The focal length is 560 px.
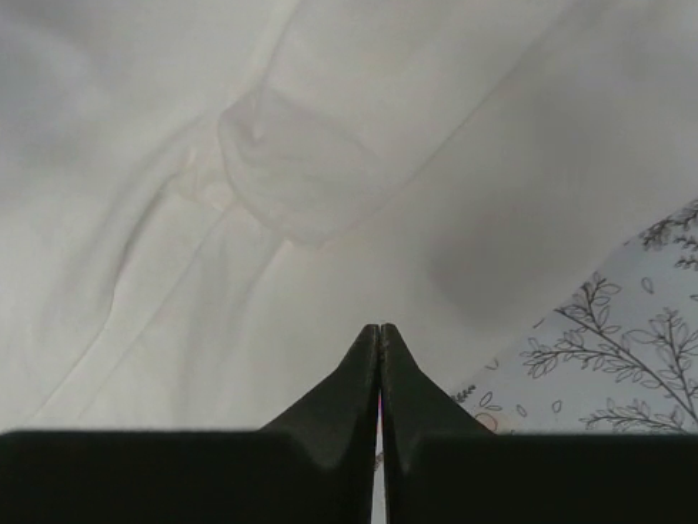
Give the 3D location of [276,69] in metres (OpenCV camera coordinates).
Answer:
(-0.024, -0.064, 0.188)

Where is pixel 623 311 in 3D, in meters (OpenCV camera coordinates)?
(0.089, 0.016, 0.177)

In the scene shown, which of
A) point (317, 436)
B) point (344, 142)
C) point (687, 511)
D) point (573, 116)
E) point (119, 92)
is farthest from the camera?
point (119, 92)

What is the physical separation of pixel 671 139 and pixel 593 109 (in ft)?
0.079

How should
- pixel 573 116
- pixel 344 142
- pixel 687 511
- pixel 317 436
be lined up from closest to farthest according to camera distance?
pixel 687 511 → pixel 317 436 → pixel 573 116 → pixel 344 142

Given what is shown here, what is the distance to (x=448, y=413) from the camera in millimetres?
86

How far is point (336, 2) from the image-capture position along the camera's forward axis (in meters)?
0.176

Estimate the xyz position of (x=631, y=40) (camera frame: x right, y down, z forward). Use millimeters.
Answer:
(80, -63, 153)

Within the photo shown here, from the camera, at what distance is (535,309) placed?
0.186 metres

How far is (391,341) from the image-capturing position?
5.09 inches

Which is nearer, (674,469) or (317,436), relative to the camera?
(674,469)

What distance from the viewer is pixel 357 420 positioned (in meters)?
0.085

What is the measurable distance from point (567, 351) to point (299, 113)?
0.122 m

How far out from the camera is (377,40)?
0.175m

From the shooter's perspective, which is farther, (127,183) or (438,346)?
(127,183)

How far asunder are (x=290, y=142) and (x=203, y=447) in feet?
0.554

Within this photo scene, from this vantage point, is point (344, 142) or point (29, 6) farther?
point (29, 6)

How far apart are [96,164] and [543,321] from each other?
0.604ft

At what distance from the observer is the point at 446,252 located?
0.187 metres

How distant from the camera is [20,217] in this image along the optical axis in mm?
258

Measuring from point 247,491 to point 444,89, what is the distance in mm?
160

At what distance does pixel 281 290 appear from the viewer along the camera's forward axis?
21.7cm

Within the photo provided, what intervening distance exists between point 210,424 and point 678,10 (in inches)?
9.22
